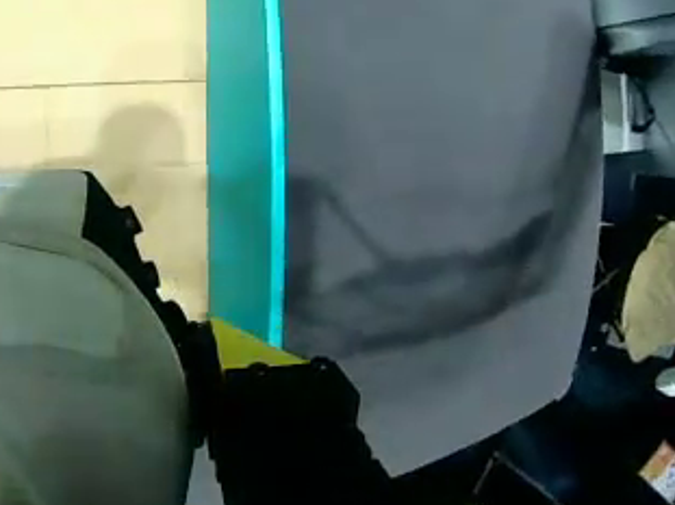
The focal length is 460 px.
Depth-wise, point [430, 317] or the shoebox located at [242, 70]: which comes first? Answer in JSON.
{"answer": "shoebox located at [242, 70]"}

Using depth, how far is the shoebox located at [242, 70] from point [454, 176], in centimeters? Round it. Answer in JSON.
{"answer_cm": 30}

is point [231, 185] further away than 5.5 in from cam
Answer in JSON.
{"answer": true}

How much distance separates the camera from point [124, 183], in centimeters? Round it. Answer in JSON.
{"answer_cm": 34}

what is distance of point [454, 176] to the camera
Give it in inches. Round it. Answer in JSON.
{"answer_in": 20}

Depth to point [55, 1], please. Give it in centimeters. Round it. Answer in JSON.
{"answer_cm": 27}

